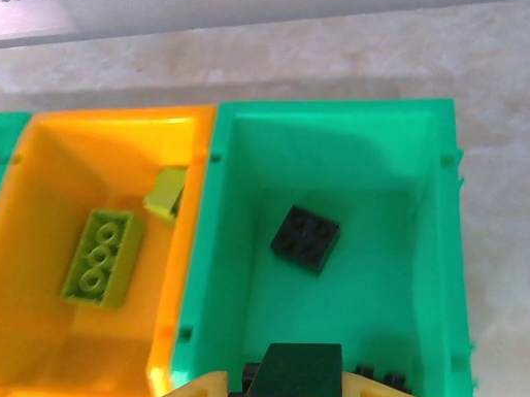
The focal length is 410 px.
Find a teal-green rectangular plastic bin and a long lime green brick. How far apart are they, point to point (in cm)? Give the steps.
Teal-green rectangular plastic bin: pixel (371, 165), depth ≈ 24.0 cm
Long lime green brick: pixel (107, 250), depth ≈ 26.5 cm
Gap across the image ≈ 17.4 cm
Depth gap = 26.5 - 24.0 = 2.5 cm
Total distance = √(gap across the image² + depth gap²) = √(17.4² + 2.5²) = 17.6 cm
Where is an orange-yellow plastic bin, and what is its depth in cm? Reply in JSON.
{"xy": [53, 364], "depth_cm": 25.7}
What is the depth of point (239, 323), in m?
0.237
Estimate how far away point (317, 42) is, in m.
0.323
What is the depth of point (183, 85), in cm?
33.5
